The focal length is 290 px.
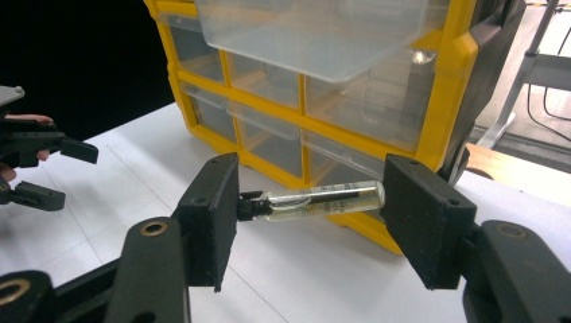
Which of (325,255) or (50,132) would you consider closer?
(325,255)

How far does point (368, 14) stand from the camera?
0.126 m

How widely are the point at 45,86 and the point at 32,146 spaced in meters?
0.891

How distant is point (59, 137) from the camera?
348mm

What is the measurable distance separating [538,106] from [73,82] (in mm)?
2408

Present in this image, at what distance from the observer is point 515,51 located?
2.219 m

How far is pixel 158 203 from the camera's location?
1.268 feet

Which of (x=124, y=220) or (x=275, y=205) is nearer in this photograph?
(x=275, y=205)

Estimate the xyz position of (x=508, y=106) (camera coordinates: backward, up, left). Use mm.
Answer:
(-1523, 284, -1172)

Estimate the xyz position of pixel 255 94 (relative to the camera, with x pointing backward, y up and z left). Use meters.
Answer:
(-0.344, 0.078, 0.035)

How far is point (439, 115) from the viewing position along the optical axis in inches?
7.66

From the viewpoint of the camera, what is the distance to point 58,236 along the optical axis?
0.352 meters

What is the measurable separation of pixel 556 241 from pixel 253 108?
13.67 inches

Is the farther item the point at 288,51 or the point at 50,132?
the point at 50,132

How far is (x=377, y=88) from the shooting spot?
22.6 centimetres

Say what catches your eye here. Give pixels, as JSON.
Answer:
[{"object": "small glass vial", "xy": [315, 199]}]

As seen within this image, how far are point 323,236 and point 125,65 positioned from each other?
46.86 inches

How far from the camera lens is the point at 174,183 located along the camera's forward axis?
41.5 centimetres
